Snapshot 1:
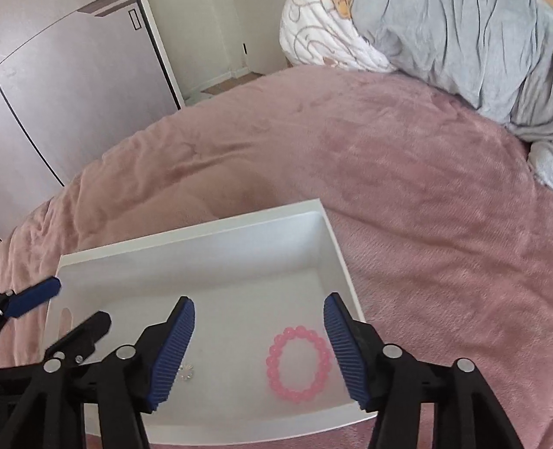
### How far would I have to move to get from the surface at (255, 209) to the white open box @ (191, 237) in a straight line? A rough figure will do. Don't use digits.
fourteen centimetres

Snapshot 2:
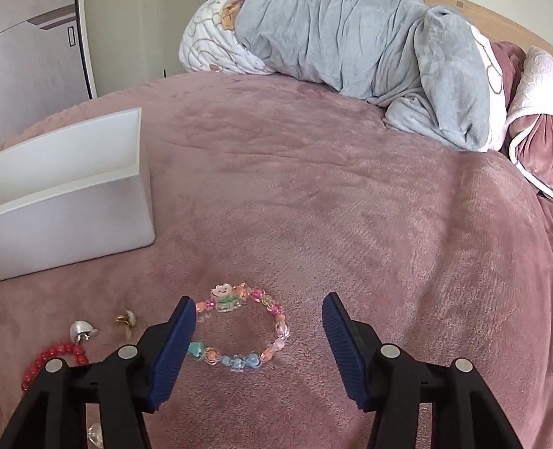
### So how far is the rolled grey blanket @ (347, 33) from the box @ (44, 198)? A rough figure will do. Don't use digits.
seventy-eight centimetres

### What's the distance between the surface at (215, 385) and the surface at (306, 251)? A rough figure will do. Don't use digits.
fourteen centimetres

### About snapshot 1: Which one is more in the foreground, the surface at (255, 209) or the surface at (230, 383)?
the surface at (230, 383)

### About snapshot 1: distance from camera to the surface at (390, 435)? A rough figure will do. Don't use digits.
four centimetres

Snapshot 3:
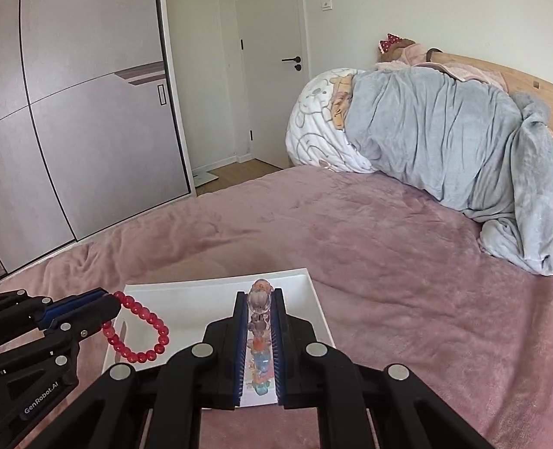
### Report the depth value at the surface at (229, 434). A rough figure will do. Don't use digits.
twenty-six centimetres

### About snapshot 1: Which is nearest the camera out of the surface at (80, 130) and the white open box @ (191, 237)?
the white open box @ (191, 237)

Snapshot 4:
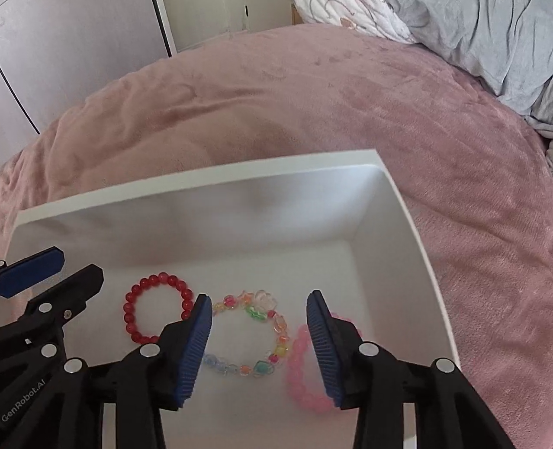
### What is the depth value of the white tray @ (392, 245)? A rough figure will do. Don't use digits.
sixteen centimetres

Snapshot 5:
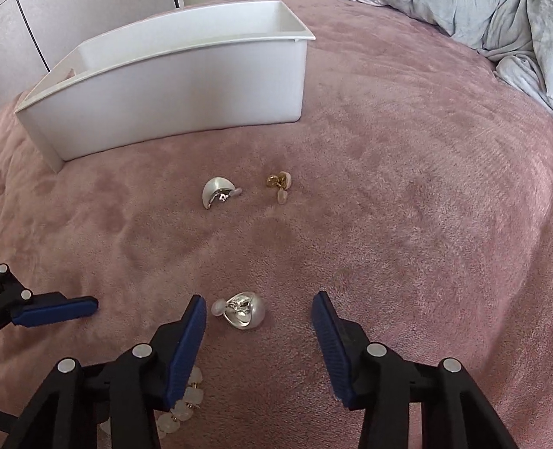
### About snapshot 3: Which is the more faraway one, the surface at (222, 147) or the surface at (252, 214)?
the surface at (222, 147)

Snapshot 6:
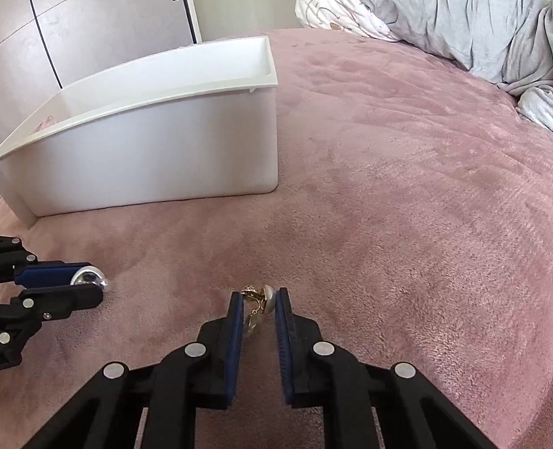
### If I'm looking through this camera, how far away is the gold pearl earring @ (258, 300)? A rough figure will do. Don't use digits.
thirteen centimetres

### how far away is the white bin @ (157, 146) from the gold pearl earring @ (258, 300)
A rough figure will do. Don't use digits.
twelve centimetres

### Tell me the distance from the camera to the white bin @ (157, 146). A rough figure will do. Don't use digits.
sixteen centimetres

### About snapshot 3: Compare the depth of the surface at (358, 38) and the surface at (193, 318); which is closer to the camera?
the surface at (193, 318)

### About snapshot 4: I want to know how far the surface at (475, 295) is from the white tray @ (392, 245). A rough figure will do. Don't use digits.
thirteen centimetres

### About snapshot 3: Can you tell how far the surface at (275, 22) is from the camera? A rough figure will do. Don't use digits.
one hundred sixty-seven centimetres

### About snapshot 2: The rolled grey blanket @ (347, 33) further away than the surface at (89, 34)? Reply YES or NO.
NO

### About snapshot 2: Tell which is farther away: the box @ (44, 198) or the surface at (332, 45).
the surface at (332, 45)

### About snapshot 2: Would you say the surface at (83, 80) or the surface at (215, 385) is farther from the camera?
the surface at (83, 80)

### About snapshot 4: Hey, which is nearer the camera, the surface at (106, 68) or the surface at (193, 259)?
the surface at (193, 259)

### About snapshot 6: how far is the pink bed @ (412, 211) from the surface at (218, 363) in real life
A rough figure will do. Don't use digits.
fifteen centimetres

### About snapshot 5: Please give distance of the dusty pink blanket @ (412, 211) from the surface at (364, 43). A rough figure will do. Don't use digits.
forty centimetres

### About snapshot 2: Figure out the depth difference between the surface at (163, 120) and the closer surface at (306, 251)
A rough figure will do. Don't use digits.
twenty-five centimetres

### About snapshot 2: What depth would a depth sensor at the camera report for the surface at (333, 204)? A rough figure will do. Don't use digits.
twenty-nine centimetres

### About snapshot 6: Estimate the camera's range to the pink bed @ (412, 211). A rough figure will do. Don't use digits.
sixteen centimetres

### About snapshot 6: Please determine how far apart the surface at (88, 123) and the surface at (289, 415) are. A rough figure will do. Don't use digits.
twenty-one centimetres

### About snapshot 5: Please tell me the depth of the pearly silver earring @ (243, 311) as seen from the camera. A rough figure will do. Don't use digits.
twelve centimetres

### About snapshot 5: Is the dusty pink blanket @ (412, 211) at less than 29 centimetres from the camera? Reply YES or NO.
YES

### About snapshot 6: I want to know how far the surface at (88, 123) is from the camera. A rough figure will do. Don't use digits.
fourteen centimetres

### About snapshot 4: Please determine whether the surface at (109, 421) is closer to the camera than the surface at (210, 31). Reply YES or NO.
YES

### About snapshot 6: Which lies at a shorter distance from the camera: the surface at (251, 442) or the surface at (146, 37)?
the surface at (251, 442)

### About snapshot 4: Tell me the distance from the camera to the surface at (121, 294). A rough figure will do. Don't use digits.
twenty-one centimetres

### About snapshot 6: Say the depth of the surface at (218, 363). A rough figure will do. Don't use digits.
seven centimetres

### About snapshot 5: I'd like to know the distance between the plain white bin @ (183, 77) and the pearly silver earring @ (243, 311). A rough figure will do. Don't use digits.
nineteen centimetres

